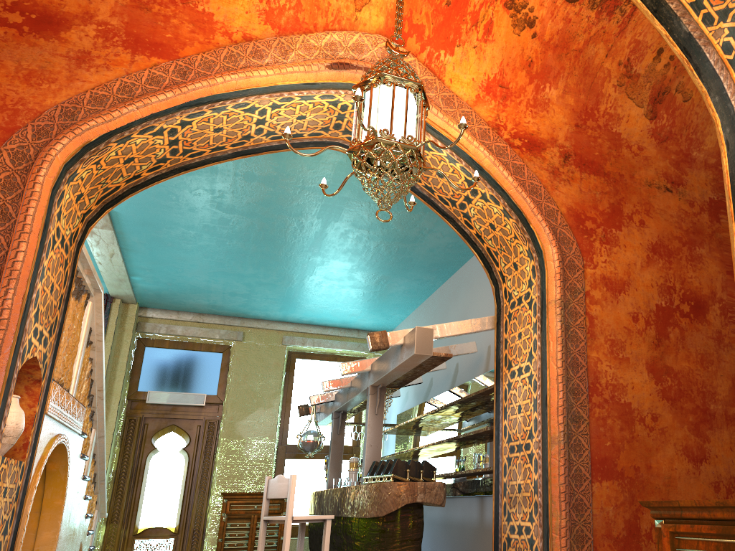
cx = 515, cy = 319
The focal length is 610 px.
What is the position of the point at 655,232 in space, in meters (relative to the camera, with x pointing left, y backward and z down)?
(-1.37, -6.01, -0.85)

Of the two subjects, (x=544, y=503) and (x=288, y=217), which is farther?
(x=288, y=217)

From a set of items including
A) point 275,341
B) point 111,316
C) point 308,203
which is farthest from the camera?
point 275,341

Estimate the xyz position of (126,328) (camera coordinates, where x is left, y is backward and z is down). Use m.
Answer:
(6.56, -10.33, 0.16)

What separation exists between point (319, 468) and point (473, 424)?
505 cm

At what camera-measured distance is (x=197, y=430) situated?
1091cm

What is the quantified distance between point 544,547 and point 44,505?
4375mm

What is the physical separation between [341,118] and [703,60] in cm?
332

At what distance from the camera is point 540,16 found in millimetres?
5322

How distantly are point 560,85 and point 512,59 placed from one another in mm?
517

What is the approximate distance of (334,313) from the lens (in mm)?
11270

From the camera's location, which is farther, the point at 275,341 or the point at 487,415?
the point at 275,341

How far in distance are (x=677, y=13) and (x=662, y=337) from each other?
9.75ft

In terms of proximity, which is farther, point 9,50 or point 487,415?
point 487,415

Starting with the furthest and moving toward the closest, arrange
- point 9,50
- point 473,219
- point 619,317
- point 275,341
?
point 275,341, point 473,219, point 619,317, point 9,50

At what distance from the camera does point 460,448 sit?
8.12 metres

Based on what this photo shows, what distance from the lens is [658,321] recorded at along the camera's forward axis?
5.73m

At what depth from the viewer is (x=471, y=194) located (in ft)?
18.8

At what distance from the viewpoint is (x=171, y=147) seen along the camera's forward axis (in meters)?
4.82

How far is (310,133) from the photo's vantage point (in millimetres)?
5606

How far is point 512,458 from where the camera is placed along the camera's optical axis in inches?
217

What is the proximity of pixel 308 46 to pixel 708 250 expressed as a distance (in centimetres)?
416

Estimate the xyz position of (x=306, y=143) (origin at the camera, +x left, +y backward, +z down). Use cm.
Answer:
(199, -574, -165)
